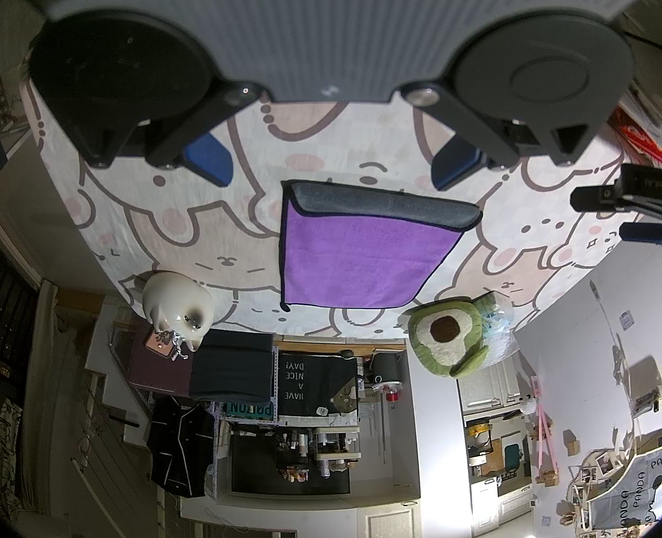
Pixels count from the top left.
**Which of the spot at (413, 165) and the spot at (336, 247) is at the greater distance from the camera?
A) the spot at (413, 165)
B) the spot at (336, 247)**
B

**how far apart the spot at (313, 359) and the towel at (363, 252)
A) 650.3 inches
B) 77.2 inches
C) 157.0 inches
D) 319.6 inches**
B

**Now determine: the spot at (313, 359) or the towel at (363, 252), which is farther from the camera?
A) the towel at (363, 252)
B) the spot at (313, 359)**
B

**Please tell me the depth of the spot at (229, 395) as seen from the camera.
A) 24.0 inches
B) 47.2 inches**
B

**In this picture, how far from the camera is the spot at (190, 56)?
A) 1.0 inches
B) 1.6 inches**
B

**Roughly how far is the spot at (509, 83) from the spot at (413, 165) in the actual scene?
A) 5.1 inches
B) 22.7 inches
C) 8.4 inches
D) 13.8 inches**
D

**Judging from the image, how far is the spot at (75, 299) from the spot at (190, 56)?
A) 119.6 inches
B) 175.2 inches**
A

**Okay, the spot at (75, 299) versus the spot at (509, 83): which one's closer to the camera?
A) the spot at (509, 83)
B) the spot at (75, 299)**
A

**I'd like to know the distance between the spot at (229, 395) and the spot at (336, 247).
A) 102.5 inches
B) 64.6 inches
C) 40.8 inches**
C

